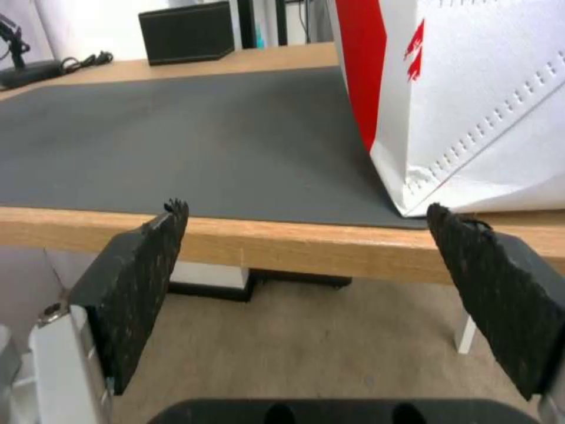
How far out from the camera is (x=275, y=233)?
227mm

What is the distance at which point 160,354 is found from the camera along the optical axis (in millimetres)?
1131

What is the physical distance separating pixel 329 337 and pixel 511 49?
102.2 centimetres

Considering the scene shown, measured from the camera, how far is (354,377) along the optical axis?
3.220 feet

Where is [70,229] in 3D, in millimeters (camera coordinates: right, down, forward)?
(-209, 12, 280)

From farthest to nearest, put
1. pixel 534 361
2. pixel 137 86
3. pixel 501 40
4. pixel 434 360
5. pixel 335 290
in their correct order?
pixel 335 290, pixel 434 360, pixel 137 86, pixel 501 40, pixel 534 361

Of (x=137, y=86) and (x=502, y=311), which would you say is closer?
(x=502, y=311)

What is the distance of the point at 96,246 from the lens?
0.272 meters

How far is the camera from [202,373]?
3.474 feet

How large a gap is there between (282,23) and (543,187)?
141.0cm

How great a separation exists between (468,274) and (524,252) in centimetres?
1.8

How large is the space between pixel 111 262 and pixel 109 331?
0.054 ft

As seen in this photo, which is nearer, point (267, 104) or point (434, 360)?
point (267, 104)

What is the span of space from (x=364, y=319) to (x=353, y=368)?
0.176 metres

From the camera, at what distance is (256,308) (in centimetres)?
122.0

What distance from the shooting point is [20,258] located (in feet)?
3.389

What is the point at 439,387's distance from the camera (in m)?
0.929

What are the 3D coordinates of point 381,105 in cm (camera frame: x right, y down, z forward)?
(7.1, -5.8, 20.6)

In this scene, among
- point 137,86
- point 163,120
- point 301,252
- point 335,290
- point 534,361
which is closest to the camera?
point 534,361

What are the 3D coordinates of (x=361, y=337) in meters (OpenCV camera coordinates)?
(0.295, 0.353, 1.079)

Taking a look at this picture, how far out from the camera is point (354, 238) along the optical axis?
216 mm

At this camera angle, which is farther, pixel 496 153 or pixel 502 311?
pixel 496 153

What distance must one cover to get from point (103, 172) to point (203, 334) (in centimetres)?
94.3
